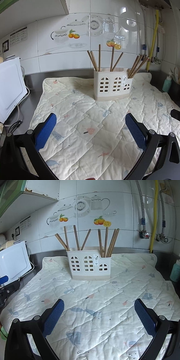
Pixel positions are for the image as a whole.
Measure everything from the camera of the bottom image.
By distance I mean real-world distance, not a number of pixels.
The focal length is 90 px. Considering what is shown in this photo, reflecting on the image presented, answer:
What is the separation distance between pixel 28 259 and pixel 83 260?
517 millimetres

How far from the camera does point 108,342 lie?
15.3 centimetres

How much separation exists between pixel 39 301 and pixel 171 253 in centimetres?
80.7

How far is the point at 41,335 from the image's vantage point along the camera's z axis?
0.143ft

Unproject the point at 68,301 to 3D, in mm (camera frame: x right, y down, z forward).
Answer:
(-78, 113, 295)

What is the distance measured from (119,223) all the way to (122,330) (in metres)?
0.505

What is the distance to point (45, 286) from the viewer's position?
39.1cm

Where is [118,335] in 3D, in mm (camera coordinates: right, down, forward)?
(68, 163, 164)

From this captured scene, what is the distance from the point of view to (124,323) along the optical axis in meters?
0.191

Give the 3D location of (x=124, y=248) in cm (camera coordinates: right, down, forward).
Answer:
(19.8, -12.6, 47.4)

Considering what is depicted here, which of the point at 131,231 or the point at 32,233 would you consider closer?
the point at 131,231

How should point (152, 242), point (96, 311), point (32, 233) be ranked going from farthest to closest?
1. point (32, 233)
2. point (152, 242)
3. point (96, 311)

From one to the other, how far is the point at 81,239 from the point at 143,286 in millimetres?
439

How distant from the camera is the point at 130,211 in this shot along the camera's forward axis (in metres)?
0.382

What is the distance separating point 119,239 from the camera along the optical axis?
0.476 meters

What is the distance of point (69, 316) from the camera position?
0.236 meters

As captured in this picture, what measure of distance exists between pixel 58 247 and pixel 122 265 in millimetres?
442

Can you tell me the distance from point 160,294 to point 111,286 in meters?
0.215

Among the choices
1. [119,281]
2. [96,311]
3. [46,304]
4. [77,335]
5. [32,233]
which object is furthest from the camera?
[32,233]

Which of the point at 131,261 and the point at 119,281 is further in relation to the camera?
the point at 131,261

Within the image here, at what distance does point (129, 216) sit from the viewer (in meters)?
0.399

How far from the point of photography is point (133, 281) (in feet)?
1.179
